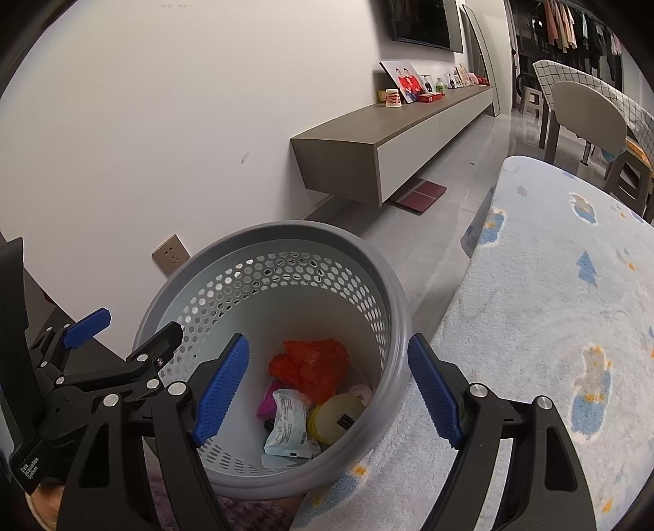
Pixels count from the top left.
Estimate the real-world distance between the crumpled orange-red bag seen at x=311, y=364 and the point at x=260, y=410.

13.5 cm

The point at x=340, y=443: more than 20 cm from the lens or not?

no

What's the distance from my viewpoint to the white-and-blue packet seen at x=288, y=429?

29.2 cm

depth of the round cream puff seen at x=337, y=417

30.4 cm

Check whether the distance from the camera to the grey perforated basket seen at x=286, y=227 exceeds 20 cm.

yes

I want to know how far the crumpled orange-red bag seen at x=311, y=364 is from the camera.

33.6 cm

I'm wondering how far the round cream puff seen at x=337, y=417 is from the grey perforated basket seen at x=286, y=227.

25.3 cm

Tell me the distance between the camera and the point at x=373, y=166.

62.8 cm

